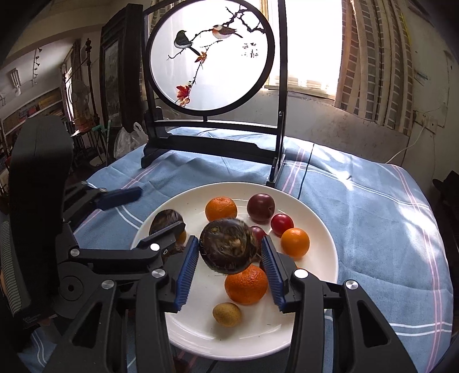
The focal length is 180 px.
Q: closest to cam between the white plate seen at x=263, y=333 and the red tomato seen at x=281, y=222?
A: white plate
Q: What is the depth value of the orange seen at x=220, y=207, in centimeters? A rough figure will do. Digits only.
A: 24
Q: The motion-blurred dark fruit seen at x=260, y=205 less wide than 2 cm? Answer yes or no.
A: No.
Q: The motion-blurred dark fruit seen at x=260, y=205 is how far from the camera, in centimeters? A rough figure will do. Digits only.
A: 25
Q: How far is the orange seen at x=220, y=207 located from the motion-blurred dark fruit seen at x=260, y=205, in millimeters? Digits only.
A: 57
